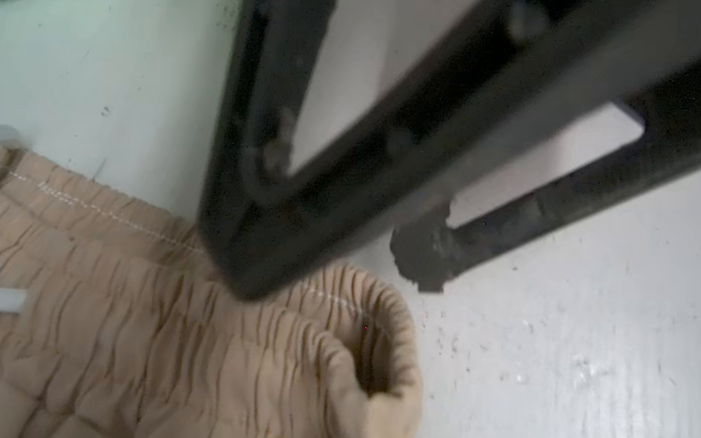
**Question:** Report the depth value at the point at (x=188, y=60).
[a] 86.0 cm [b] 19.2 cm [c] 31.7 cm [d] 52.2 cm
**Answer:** b

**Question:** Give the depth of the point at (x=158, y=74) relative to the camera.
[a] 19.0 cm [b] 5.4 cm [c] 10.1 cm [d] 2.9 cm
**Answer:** a

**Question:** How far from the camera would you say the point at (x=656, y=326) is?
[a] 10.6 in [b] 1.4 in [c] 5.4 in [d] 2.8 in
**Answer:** c

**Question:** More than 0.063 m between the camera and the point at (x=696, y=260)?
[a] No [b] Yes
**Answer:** b

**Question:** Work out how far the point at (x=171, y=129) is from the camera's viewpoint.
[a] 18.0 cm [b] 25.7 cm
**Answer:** a

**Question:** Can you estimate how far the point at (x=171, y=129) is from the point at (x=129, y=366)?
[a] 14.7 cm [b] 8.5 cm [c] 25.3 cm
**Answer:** b

